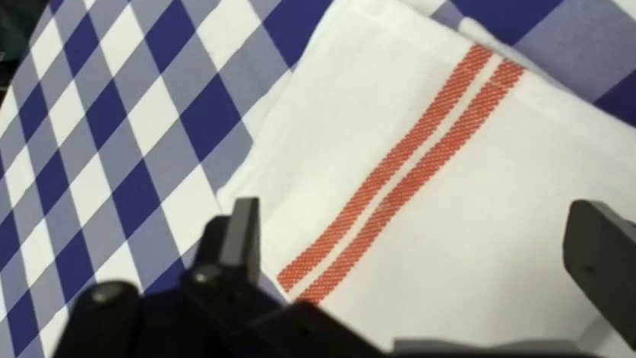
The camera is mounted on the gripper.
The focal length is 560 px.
Input: How far off is the point at [412, 83] from whoever took this picture (millimeters)?
Output: 250 millimetres
Input: how far between the point at [93, 264] and the point at [162, 73]
Measure in millimeters.
Output: 156 millimetres
Input: Can you see a white towel?
Output: yes
